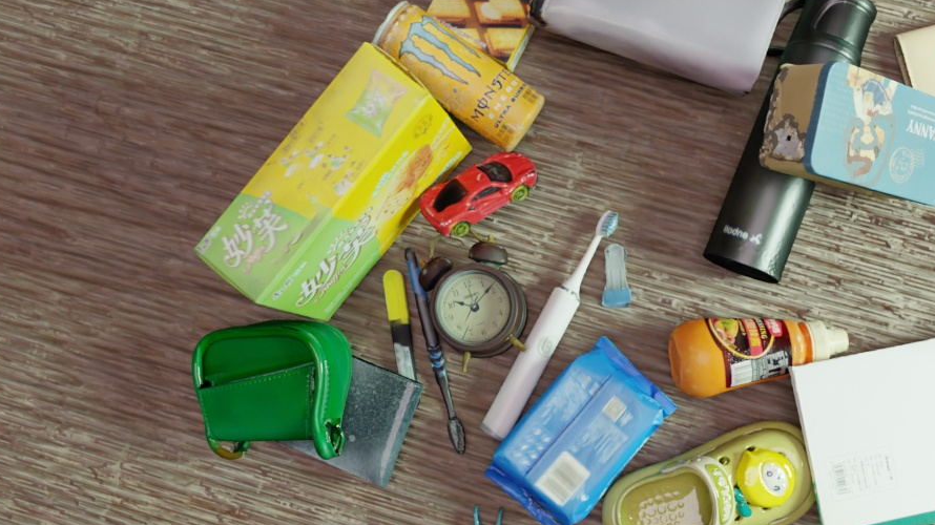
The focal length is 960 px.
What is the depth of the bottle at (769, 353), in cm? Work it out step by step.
Endpoints: (667, 348), (848, 348)
Real span ≈ 15.2 cm
Apparent span = 848 - 667 = 181 px
Distance = focal length × real span / apparent span = 960 × 15.2 / 181 = 80.6 cm
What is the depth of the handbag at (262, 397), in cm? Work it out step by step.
Endpoints: (192, 383), (350, 383)
Real span ≈ 13.5 cm
Apparent span = 350 - 192 = 158 px
Distance = focal length × real span / apparent span = 960 × 13.5 / 158 = 82.0 cm
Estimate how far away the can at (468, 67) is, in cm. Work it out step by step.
Endpoints: (381, 22), (529, 128)
Real span ≈ 15.6 cm
Apparent span = √((529 - 381)² + (128 - 22)²) = 182 px
Distance = focal length × real span / apparent span = 960 × 15.6 / 182 = 82.3 cm
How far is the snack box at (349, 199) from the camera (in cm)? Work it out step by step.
Endpoints: (423, 87), (247, 298)
Real span ≈ 22.4 cm
Apparent span = √((423 - 247)² + (298 - 87)²) = 275 px
Distance = focal length × real span / apparent span = 960 × 22.4 / 275 = 78.2 cm
